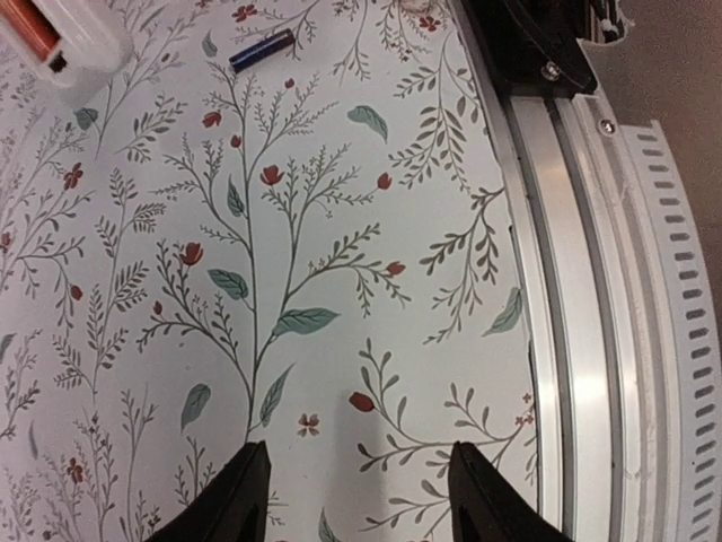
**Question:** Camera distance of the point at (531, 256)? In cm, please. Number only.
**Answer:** 17.1

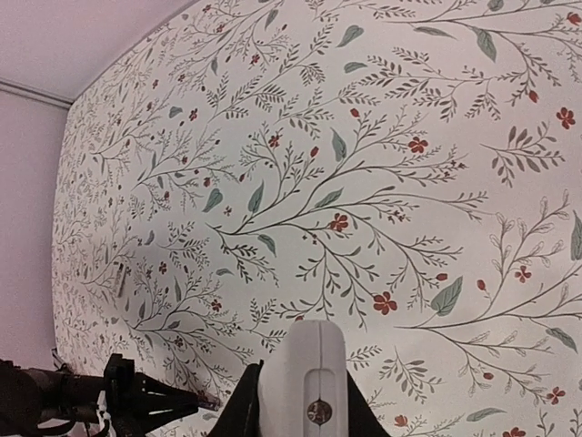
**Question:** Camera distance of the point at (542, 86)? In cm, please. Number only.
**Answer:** 17.4

